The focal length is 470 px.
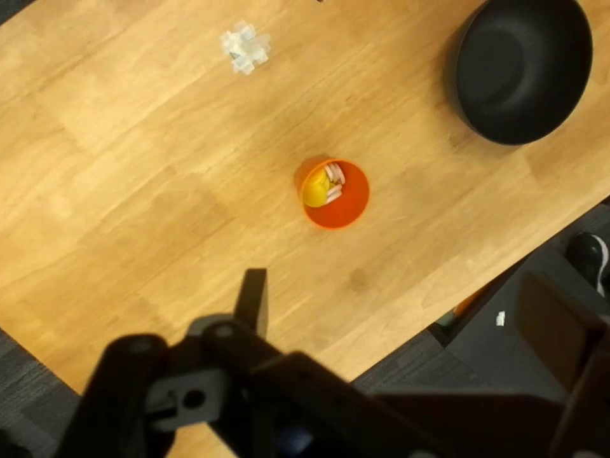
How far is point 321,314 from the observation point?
64.0 cm

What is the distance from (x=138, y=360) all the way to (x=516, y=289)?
1.054 meters

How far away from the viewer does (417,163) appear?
59.8 cm

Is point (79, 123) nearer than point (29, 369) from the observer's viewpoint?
Yes

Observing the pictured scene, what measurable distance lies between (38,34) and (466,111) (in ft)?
1.562

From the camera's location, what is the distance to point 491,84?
1.907ft

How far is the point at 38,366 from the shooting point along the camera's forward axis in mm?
1339

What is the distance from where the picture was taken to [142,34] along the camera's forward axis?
1.589 feet

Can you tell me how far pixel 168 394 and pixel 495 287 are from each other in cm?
102.4

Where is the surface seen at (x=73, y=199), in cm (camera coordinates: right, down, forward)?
(-25.9, -3.3, 52.2)

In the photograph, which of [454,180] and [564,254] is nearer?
[454,180]

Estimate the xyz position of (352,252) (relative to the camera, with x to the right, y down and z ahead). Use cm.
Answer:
(6.3, 3.1, 61.9)

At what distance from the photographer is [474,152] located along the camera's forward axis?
0.611 metres

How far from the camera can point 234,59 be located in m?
0.511

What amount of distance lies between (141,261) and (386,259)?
31.6 centimetres

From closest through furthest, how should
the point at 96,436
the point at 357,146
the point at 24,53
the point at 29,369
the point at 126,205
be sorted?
the point at 96,436 < the point at 24,53 < the point at 126,205 < the point at 357,146 < the point at 29,369

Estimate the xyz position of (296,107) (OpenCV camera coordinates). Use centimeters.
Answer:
(-1.0, -14.1, 54.3)

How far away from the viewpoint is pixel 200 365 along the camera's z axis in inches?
4.38

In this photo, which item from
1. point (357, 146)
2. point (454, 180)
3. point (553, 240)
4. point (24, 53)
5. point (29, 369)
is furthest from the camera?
point (553, 240)

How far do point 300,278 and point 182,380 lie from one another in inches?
19.92

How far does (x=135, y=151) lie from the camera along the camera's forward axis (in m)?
0.519

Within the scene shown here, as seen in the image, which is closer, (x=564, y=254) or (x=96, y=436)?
(x=96, y=436)

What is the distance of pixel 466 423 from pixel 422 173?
1.776 ft
